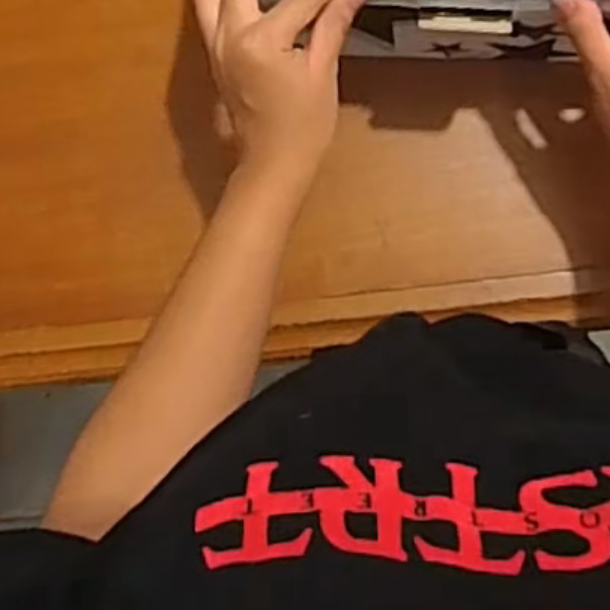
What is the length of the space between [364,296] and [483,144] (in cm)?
12.3

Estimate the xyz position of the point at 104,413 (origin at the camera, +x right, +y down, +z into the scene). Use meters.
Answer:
(-0.089, 0.048, 0.424)

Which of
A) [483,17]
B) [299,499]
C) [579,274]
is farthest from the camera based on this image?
[579,274]

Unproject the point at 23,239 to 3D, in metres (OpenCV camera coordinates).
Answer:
(-0.189, -0.044, 0.637)

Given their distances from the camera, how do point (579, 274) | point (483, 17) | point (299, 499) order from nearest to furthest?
point (299, 499), point (483, 17), point (579, 274)

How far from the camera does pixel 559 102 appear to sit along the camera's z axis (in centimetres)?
59.1

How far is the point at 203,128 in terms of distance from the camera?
623mm

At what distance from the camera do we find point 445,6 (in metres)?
0.501

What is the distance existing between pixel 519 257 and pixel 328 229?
0.122 meters

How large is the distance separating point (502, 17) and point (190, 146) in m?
0.222

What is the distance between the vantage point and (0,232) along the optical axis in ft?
2.095

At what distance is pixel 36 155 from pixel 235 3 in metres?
0.213

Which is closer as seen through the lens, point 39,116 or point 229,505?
point 229,505

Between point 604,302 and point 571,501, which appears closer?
point 571,501

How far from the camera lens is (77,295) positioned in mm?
632

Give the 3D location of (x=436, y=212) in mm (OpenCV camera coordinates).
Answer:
(84, -59, 603)

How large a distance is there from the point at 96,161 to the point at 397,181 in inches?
7.93

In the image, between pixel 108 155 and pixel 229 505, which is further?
pixel 108 155

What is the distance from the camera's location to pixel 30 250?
63.6 centimetres

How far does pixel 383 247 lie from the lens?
0.605 m

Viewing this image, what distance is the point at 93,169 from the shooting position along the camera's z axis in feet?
2.085

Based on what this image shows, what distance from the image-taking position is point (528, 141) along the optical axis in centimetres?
59.5

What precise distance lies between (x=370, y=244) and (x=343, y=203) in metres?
0.032
